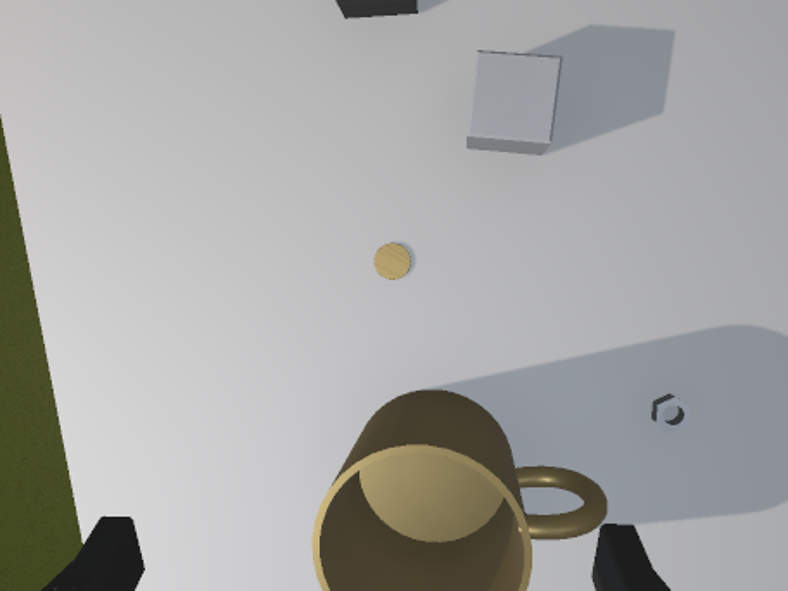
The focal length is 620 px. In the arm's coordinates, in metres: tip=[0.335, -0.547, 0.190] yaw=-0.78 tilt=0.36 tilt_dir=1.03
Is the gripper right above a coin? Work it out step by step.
Coin: pixel (393, 261)
Spot straight below the gripper: (423, 376)
Offset right in the image ≈ -0.016 m
Offset up in the image ≈ 0.062 m
Image right, in the arm's axes = (cos(yaw), sin(yaw)) = (cos(-0.78), sin(-0.78)) = (0.711, -0.703)
Image up, in the arm's axes = (-sin(yaw), cos(yaw)) = (0.703, 0.711)
Move = offset right · image right + offset up · image up = -0.016 · (0.711, -0.703) + 0.062 · (0.703, 0.711) = (0.032, 0.055) m
Target = tip + move = (0.335, -0.547) + (0.032, 0.055) = (0.367, -0.492) m
Distance to move = √(0.032² + 0.055²) = 0.064 m
Lined up (within 0.02 m)? 0.064 ≥ 0.02, so no
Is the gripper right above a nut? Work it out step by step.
Nut: pixel (678, 420)
Spot straight below the gripper: (423, 376)
Offset right in the image ≈ 0.131 m
Offset up in the image ≈ -0.018 m
Image right, in the arm's axes = (cos(yaw), sin(yaw)) = (cos(-0.78), sin(-0.78)) = (0.711, -0.703)
Image up, in the arm's axes = (-sin(yaw), cos(yaw)) = (0.703, 0.711)
Move = offset right · image right + offset up · image up = 0.131 · (0.711, -0.703) + (-0.018) · (0.703, 0.711) = (0.080, -0.105) m
Target = tip + move = (0.335, -0.547) + (0.080, -0.105) = (0.415, -0.652) m
Distance to move = √(0.080² + (-0.105)²) = 0.132 m
Lined up (within 0.02 m)? 0.132 ≥ 0.02, so no
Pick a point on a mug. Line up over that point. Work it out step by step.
Mug: pixel (436, 526)
Spot straight below the gripper: (423, 376)
Offset right in the image ≈ 0.008 m
Offset up in the image ≈ -0.082 m
Image right, in the arm's axes = (cos(yaw), sin(yaw)) = (cos(-0.78), sin(-0.78)) = (0.711, -0.703)
Image up, in the arm's axes = (-sin(yaw), cos(yaw)) = (0.703, 0.711)
Move = offset right · image right + offset up · image up = 0.008 · (0.711, -0.703) + (-0.082) · (0.703, 0.711) = (-0.052, -0.064) m
Target = tip + move = (0.335, -0.547) + (-0.052, -0.064) = (0.283, -0.611) m
Distance to move = √((-0.052)² + (-0.064)²) = 0.082 m
Lined up already (within 0.02 m)? 0.082 ≥ 0.02, so no
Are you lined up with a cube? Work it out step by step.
Cube: pixel (514, 102)
Spot straight below the gripper: (423, 376)
Offset right in the image ≈ 0.043 m
Offset up in the image ≈ 0.134 m
Image right, in the arm's axes = (cos(yaw), sin(yaw)) = (cos(-0.78), sin(-0.78)) = (0.711, -0.703)
Image up, in the arm's axes = (-sin(yaw), cos(yaw)) = (0.703, 0.711)
Move = offset right · image right + offset up · image up = 0.043 · (0.711, -0.703) + 0.134 · (0.703, 0.711) = (0.125, 0.065) m
Target = tip + move = (0.335, -0.547) + (0.125, 0.065) = (0.460, -0.482) m
Distance to move = √(0.125² + 0.065²) = 0.141 m
Lined up (within 0.02 m)? 0.141 ≥ 0.02, so no
